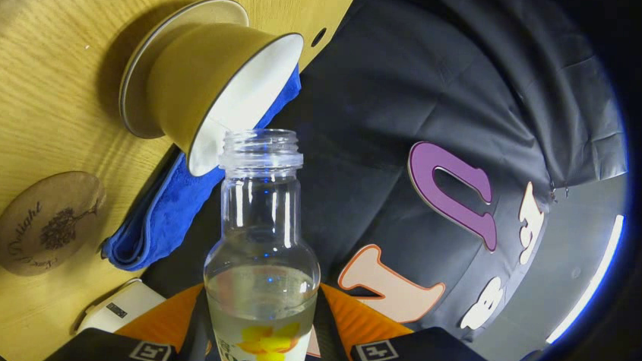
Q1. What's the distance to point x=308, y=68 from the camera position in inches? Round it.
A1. approx. 20 inches

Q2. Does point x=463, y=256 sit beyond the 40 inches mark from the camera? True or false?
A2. false

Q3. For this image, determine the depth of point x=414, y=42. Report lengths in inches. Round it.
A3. approx. 18 inches

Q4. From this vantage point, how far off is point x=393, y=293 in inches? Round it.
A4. approx. 20 inches

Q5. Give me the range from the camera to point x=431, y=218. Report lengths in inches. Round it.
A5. approx. 22 inches

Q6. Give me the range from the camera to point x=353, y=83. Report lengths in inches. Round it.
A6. approx. 20 inches

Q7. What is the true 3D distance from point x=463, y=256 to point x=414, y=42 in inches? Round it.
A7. approx. 25 inches

